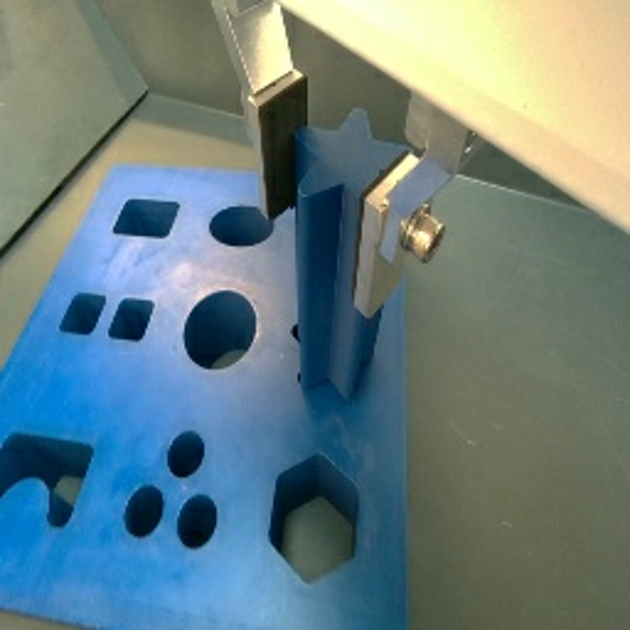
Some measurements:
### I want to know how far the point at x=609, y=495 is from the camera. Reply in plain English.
Depth: 22.3 cm.

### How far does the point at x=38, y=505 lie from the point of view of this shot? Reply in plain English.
Close to 18.3 cm.

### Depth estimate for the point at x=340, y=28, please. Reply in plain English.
8.8 cm.

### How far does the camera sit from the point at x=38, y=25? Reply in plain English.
It's about 38.1 cm away.

